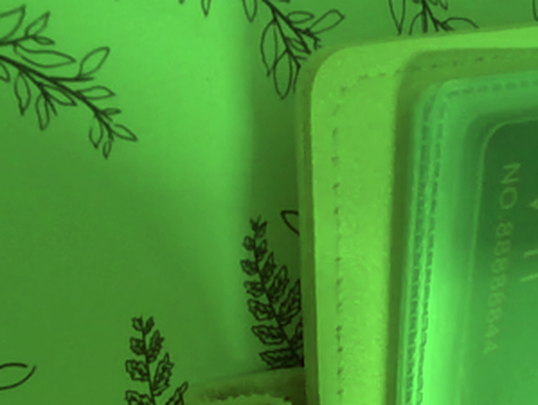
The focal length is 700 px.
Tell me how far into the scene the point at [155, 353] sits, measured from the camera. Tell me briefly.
Roughly 0.085 meters.
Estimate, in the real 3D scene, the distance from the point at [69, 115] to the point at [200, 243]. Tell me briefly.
Roughly 0.021 meters.
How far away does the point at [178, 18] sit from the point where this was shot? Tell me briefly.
Roughly 0.076 meters from the viewpoint.
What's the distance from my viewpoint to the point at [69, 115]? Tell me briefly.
Its depth is about 0.074 meters.
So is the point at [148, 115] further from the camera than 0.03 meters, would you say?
yep
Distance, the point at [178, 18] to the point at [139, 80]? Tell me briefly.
The distance is about 0.008 meters.
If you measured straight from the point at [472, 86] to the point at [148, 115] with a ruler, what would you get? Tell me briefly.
They're about 0.036 meters apart.
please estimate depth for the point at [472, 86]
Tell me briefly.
I'd say 0.080 meters.
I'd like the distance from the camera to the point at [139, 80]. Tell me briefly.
I'd say 0.076 meters.
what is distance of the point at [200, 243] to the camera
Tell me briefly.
That's 0.084 meters.
